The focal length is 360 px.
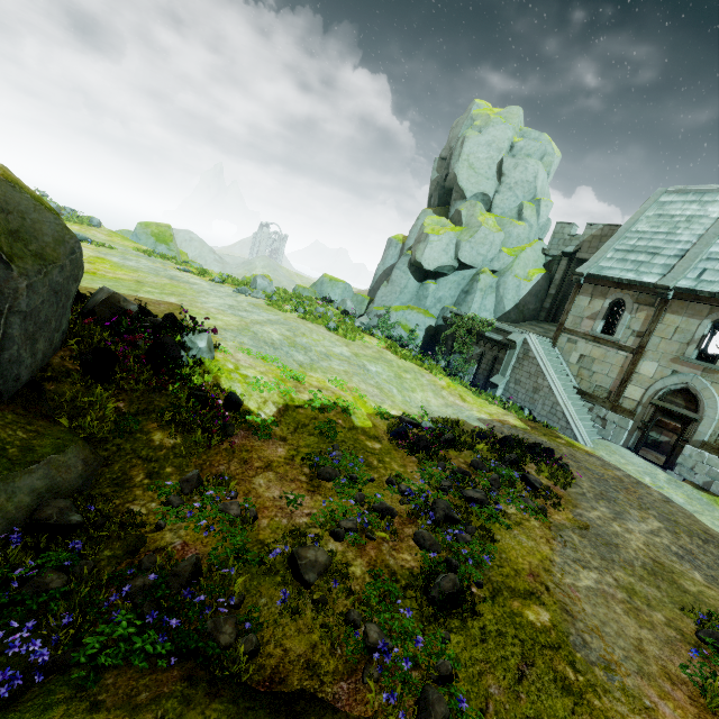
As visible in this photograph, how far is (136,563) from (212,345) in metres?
5.41

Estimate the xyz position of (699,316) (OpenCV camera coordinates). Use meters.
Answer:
(14.41, -1.83, 15.24)

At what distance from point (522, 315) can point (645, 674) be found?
2182cm

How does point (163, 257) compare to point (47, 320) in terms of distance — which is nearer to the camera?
point (47, 320)

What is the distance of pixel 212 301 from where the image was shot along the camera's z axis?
1614cm

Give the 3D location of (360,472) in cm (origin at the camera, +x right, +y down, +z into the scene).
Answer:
(1, 259, 824)

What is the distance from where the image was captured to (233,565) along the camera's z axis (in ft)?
16.2

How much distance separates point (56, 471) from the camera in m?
5.26

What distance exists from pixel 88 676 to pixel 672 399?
20352mm

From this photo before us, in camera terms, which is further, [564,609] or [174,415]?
[174,415]

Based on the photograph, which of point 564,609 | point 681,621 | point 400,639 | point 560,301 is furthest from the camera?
point 560,301

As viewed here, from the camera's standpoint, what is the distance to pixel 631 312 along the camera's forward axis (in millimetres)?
17266

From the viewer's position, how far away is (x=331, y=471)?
7.68 meters

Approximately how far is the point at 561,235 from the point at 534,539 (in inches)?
948

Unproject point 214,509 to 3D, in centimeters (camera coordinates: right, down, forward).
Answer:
(-242, 249, 598)

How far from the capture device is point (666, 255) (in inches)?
678

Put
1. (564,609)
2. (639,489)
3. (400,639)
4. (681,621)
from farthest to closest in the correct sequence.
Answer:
(639,489)
(681,621)
(564,609)
(400,639)

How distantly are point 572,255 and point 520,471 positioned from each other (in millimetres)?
19226

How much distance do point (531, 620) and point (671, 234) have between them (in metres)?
20.5

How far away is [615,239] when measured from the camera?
1942 cm

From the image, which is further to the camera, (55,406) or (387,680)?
(55,406)

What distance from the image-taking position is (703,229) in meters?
17.1

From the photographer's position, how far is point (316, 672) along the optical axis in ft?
13.3
